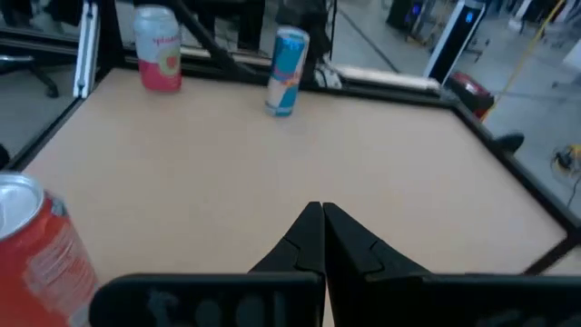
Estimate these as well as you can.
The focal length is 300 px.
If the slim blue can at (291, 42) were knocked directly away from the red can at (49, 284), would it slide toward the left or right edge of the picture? right
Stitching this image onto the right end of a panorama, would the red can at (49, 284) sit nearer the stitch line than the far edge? yes
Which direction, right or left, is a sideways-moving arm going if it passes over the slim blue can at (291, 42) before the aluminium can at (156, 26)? left
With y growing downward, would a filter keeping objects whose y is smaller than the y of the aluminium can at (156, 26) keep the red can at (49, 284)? no
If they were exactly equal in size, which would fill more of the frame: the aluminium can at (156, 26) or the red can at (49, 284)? the red can
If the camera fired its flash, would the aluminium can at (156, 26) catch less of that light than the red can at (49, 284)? yes
